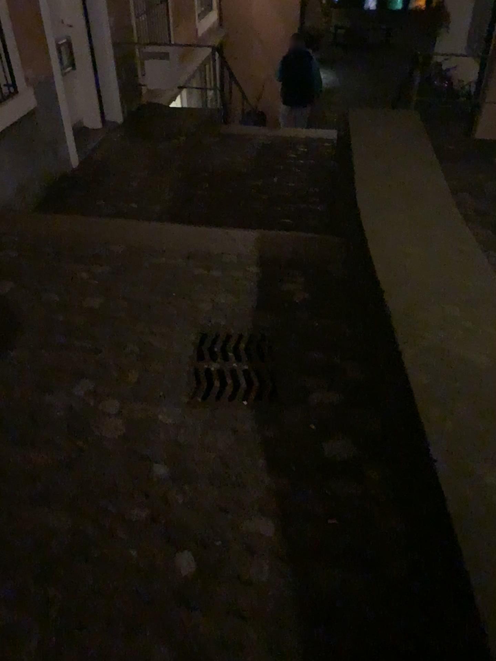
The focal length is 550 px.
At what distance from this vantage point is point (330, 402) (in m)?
2.17

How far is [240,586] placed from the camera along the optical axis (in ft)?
5.10

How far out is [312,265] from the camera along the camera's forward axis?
3000 mm

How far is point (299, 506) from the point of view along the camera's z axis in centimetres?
178

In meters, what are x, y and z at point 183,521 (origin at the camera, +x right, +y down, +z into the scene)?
(-0.20, 0.63, 1.74)

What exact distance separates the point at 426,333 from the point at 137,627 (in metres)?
1.32

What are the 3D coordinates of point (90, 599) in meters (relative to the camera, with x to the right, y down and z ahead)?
(-0.44, 0.78, 1.55)

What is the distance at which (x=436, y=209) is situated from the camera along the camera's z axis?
269cm

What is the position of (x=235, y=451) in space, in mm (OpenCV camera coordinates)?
(-43, 463, 1981)

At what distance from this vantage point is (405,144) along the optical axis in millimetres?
3346

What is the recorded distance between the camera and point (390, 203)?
2.75m

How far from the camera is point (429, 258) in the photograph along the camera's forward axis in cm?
236

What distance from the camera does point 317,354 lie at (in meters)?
2.43

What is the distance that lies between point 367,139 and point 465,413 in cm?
237
